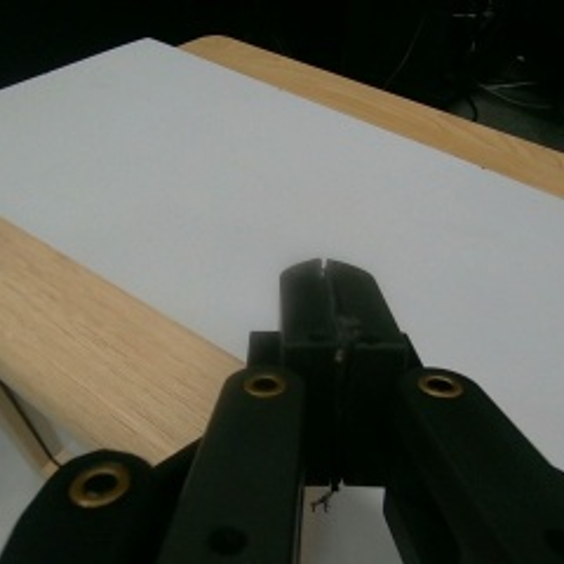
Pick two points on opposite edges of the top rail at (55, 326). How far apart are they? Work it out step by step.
Actual size ≈ 3.2 cm
Edges: (16, 392), (89, 271)
Size in the image = √((89 − 16)² + (392 − 271)²) = 141 px
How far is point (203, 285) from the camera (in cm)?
29.0
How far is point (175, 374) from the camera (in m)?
0.094
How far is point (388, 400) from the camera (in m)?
0.078
